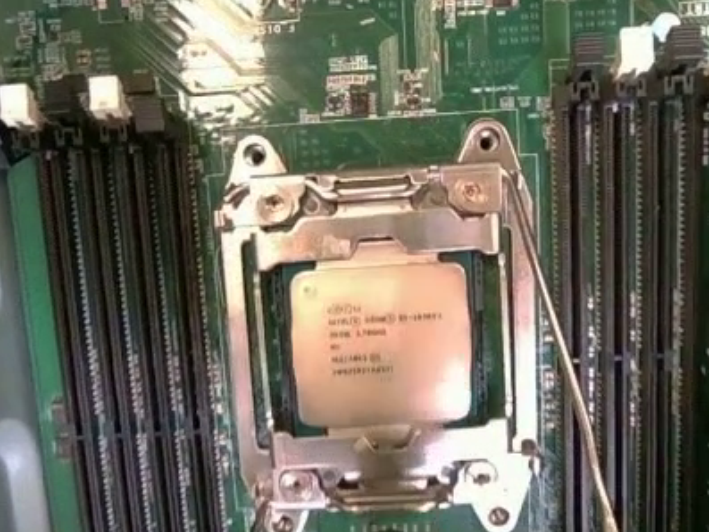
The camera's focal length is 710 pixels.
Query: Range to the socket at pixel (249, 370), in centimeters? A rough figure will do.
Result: I'd say 18 cm.
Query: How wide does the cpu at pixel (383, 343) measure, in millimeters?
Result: It's about 43 mm across.
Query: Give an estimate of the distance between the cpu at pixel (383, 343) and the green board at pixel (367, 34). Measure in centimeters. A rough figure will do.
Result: ~7 cm
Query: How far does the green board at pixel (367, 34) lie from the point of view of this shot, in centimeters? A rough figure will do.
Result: Looks like 17 cm.
